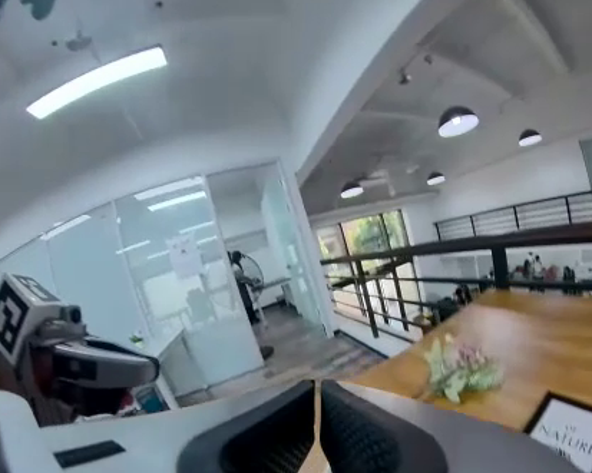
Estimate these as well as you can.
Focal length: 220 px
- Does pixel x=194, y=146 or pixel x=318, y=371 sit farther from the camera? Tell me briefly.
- Comparing how far pixel x=194, y=146 and pixel x=318, y=371 are from the camera, the farther is pixel x=194, y=146.
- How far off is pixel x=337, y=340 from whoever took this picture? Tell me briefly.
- The distance between the lens and pixel x=337, y=340 is 228 centimeters.
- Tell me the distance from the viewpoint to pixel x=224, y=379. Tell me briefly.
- Along the camera's viewing axis, pixel x=224, y=379 is 207 centimeters out.
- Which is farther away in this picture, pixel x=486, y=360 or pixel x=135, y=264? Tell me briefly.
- In this photo, of pixel x=486, y=360 and pixel x=135, y=264, the more distant one is pixel x=135, y=264.
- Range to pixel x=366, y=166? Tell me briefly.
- Pixel x=366, y=166 appears at a camera distance of 527 centimeters.
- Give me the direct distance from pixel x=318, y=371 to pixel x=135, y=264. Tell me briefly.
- Going straight from pixel x=318, y=371 to pixel x=135, y=264 covers 219 centimeters.
